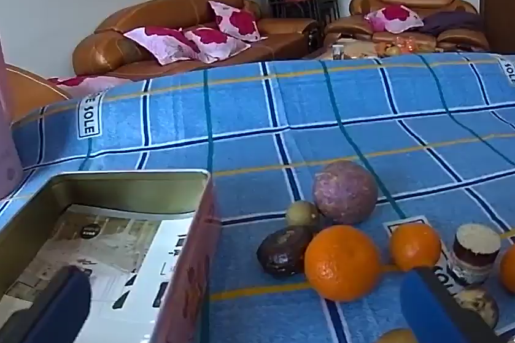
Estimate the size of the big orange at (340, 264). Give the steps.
Physical size ≈ 4.5 cm
Opposite edges: (315, 290), (369, 236)
Size in the image = √((369 - 315)² + (290 - 236)²) = 76 px
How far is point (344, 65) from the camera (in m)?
0.476
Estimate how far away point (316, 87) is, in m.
0.464
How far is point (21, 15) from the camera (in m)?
1.957
